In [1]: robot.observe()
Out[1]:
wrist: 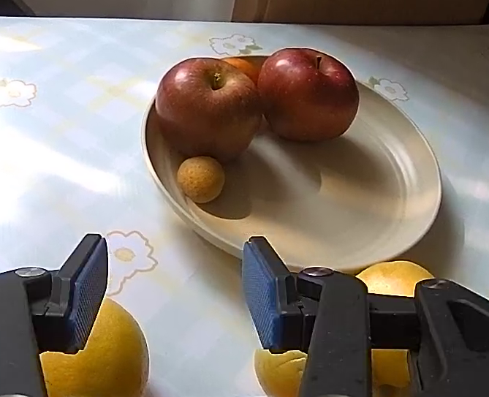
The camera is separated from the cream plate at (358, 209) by 351 millimetres.
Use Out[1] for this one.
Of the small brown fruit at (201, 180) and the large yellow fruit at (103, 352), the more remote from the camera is the small brown fruit.
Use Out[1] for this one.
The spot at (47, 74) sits 393 millimetres from the camera.
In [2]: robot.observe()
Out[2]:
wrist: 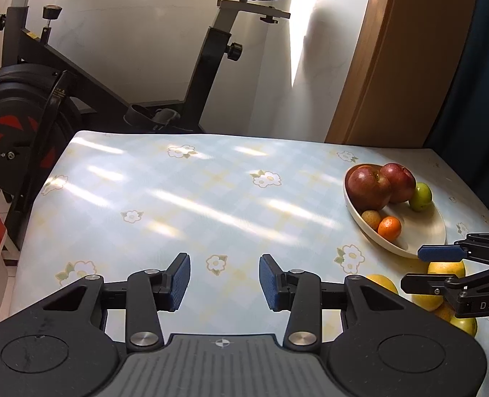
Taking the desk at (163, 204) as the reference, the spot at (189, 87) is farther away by 395 millimetres.
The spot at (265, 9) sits 600 millimetres from the camera.
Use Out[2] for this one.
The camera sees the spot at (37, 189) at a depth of 722 millimetres.
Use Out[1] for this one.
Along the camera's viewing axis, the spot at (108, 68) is 414 millimetres out.
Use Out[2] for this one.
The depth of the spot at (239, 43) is 914 millimetres.
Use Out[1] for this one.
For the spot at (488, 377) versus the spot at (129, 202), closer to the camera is the spot at (488, 377).
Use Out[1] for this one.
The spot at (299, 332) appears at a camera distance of 109 millimetres.
